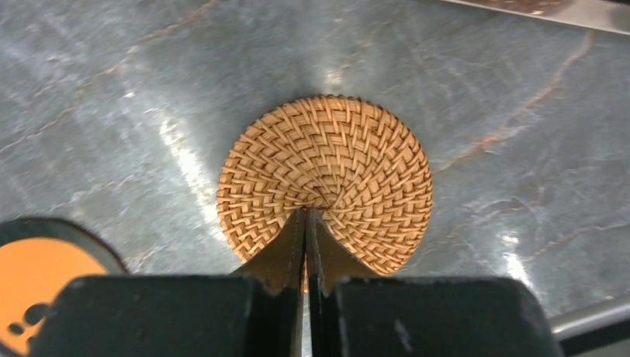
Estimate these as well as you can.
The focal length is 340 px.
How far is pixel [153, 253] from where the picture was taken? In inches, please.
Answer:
6.3in
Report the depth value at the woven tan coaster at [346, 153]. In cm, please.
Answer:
14.4cm
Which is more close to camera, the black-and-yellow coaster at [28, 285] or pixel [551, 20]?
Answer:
pixel [551, 20]
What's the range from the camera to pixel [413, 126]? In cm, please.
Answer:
15.1cm
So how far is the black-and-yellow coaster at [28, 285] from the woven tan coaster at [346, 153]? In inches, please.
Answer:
6.6in
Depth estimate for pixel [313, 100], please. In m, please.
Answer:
0.142m
